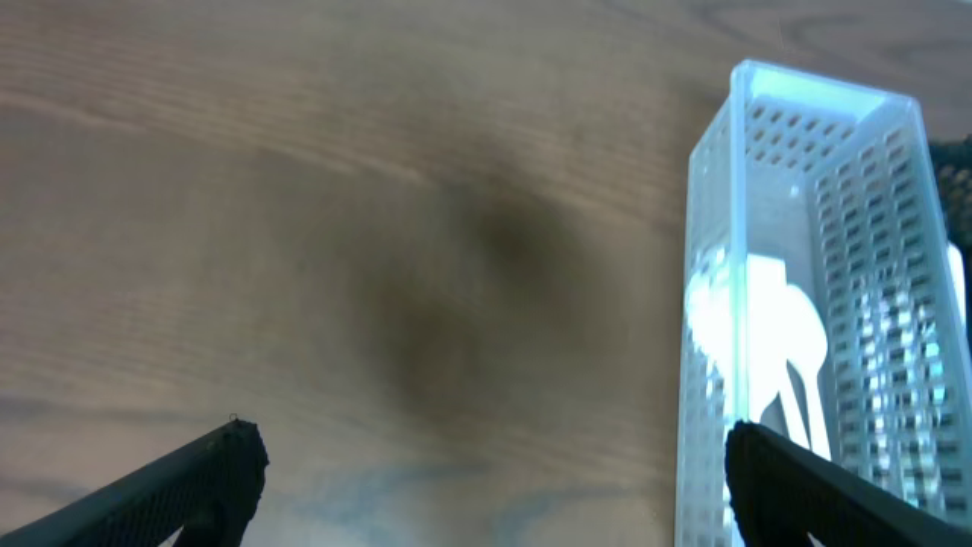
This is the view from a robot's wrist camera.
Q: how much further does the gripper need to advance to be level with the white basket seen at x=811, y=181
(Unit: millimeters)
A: 315 mm
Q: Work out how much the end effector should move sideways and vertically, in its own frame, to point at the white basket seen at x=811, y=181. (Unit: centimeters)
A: Right: 25.9 cm, down: 3.4 cm
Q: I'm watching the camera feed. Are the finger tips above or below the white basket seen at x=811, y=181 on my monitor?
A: Below
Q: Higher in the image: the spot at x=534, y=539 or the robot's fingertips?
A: The robot's fingertips
